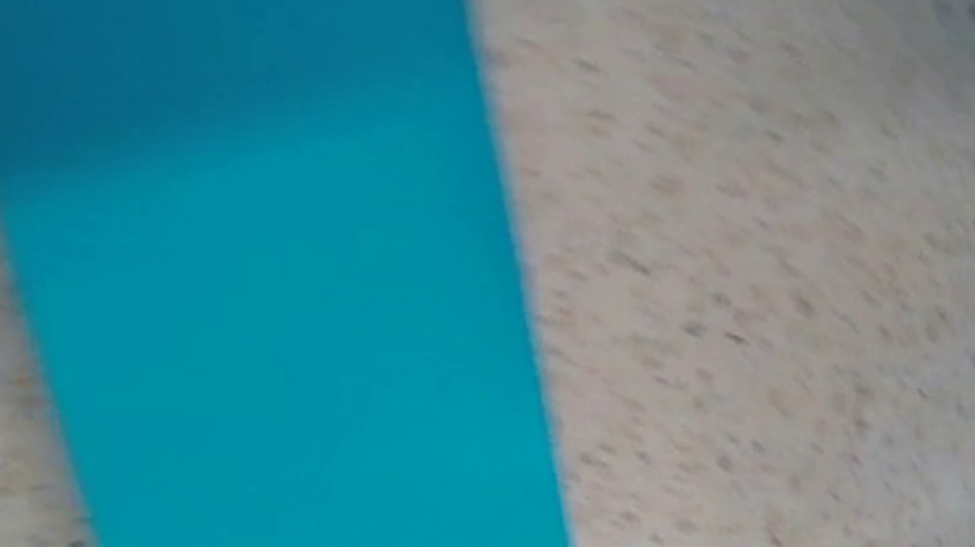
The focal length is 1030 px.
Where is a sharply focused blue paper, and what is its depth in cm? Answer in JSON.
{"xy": [215, 67], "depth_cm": 17.9}
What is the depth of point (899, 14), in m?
0.25
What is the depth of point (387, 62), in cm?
19.4
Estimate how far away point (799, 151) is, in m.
0.25
